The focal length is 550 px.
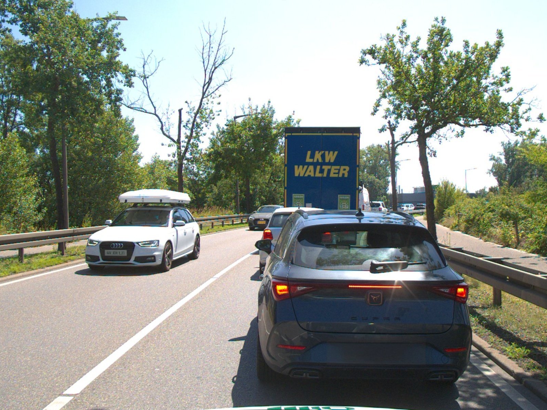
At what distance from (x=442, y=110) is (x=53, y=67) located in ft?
37.0

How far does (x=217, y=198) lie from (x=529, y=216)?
37.8m

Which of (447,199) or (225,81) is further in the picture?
(447,199)

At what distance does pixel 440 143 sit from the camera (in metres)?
26.1

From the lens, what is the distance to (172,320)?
7343 mm

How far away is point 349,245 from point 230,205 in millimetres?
48351

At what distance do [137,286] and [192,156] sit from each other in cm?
1816

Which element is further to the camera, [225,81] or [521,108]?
[225,81]

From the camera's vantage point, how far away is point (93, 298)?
28.8 ft

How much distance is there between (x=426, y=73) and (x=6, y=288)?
10702 millimetres

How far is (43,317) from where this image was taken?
293 inches

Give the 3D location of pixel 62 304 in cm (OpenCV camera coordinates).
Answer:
(-316, 142, 832)

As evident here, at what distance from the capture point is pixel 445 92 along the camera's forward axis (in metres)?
14.1

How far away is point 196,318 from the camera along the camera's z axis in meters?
7.44

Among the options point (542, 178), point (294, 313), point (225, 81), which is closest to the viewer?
point (294, 313)

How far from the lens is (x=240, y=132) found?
38701 millimetres

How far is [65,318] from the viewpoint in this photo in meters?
7.39

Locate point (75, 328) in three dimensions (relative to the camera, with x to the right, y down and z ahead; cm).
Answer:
(-239, 142, 670)

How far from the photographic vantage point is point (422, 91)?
1486cm

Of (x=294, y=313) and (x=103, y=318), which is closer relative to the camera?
(x=294, y=313)

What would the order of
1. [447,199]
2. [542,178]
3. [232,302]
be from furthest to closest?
1. [447,199]
2. [542,178]
3. [232,302]

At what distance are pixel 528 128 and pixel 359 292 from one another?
46.1 feet

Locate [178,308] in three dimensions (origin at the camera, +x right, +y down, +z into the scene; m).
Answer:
(-1.39, 1.45, 8.14)
